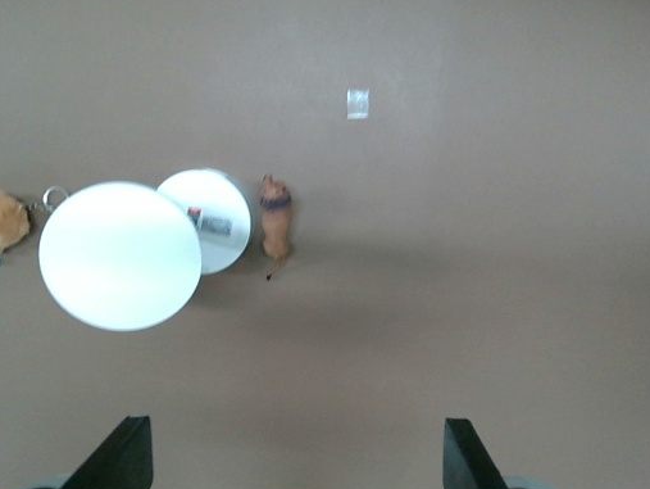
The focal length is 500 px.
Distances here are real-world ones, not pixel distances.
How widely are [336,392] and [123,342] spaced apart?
275mm

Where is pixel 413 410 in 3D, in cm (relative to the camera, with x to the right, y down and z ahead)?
(11.4, 21.3, 64.0)

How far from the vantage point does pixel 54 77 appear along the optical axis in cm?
56.3

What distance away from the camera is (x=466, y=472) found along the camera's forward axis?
0.123 metres

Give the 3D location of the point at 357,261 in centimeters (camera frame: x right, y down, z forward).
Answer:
(3.9, 2.0, 60.2)

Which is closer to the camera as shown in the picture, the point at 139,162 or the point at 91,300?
the point at 91,300

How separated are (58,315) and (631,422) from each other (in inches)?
29.42

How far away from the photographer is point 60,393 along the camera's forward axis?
63.8 centimetres

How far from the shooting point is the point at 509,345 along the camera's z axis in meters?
0.622

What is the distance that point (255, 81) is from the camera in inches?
22.13

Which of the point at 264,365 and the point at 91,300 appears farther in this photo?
the point at 264,365

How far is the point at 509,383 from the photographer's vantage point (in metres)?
0.632

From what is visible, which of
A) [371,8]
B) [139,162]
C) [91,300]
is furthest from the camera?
[139,162]

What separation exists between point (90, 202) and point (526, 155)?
1.525 feet

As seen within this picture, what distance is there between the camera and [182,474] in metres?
0.660

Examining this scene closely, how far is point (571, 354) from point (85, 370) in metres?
0.617

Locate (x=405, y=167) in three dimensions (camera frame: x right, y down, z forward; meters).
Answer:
(0.095, -0.090, 0.580)

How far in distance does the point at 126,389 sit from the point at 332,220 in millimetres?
342

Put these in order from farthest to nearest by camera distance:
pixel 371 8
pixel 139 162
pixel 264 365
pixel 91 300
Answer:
1. pixel 264 365
2. pixel 139 162
3. pixel 371 8
4. pixel 91 300

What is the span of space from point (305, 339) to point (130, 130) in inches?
12.78

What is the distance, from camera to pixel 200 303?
0.614m

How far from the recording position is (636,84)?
55.9 cm

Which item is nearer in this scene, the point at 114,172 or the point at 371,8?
the point at 371,8
